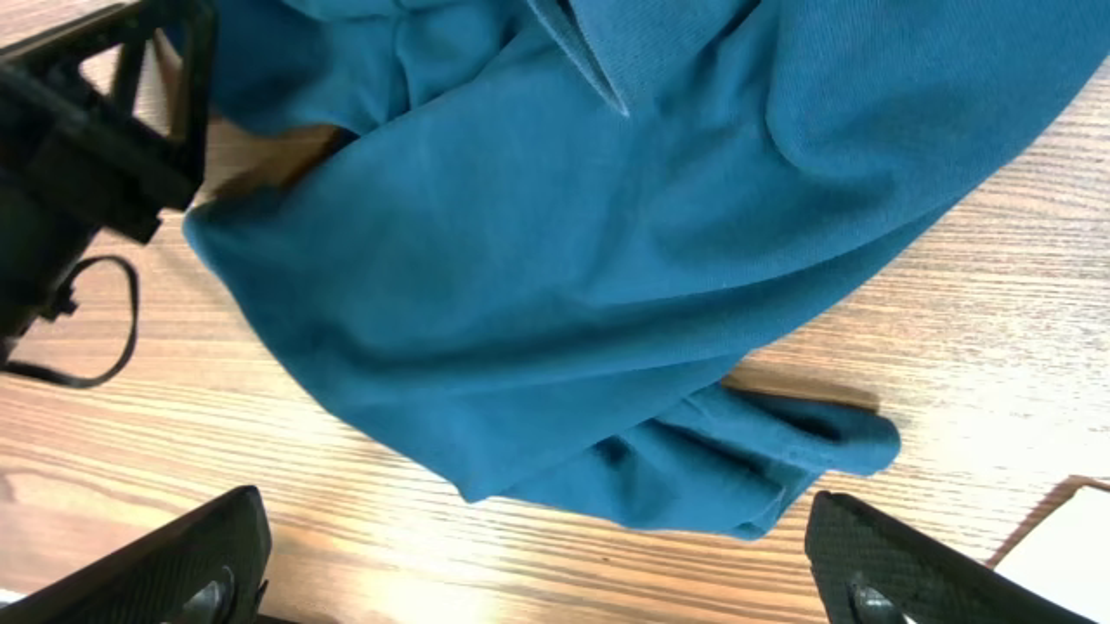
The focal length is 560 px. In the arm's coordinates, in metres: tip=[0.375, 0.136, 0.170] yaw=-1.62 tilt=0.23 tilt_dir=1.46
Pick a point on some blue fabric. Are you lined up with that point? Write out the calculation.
Blue fabric: pixel (637, 172)
Spot straight below the gripper: (637, 251)
Gap right in the image ~ -0.002 m
Gap up in the image ~ 0.030 m
Image right, in the arm's axes = (cos(yaw), sin(yaw)) = (cos(-1.62), sin(-1.62)) = (-0.049, -0.999)
Image up, in the arm's axes = (-sin(yaw), cos(yaw)) = (0.999, -0.049)
Move = gap right * image right + gap up * image up = -0.002 * (-0.049, -0.999) + 0.030 * (0.999, -0.049) = (0.030, 0.001) m
Goal = tip + move = (0.375, 0.136) + (0.030, 0.001) = (0.405, 0.137) m
Distance to move = sqrt(0.030**2 + 0.001**2) = 0.030 m
Lined up (within 0.02 m)? 0.030 >= 0.02, so no
